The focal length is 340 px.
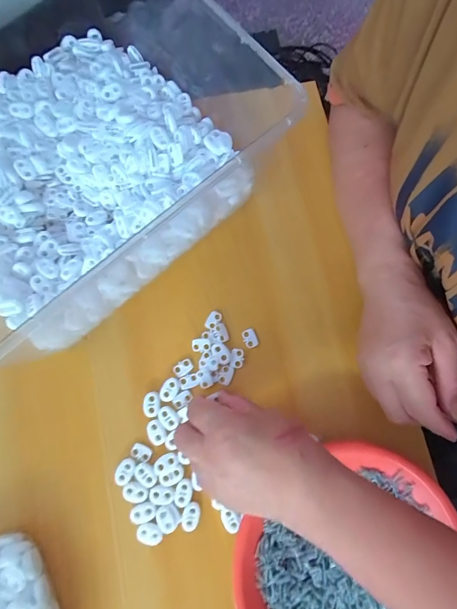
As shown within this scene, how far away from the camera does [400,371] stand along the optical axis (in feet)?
0.808

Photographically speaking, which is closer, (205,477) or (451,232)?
(451,232)

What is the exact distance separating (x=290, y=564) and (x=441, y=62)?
1.316 feet

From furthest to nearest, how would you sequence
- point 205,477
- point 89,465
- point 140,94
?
point 89,465 > point 140,94 > point 205,477

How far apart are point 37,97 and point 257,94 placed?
0.230 meters

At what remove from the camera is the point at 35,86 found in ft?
1.130

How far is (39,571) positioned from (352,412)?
0.987ft

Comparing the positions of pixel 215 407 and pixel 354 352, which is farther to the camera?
pixel 354 352

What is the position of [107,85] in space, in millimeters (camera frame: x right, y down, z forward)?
(-123, -224, 338)

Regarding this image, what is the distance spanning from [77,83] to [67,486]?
1.369 ft

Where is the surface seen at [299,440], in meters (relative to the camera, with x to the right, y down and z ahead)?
(0.051, 0.096, 0.244)

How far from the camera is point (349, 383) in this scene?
1.086ft

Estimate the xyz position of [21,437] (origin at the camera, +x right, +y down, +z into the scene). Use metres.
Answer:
(-0.208, 0.133, 0.356)

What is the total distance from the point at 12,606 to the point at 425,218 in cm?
44.0

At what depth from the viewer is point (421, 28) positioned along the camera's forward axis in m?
0.218

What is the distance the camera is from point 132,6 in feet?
1.212

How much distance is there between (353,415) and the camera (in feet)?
1.062

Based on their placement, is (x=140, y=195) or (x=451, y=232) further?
(x=140, y=195)

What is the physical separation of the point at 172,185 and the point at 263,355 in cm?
19.1

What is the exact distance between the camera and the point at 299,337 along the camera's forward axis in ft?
1.133

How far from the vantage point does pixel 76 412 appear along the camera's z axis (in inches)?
14.90

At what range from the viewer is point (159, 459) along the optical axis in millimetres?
317

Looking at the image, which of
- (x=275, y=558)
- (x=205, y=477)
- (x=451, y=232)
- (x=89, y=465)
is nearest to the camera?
(x=451, y=232)
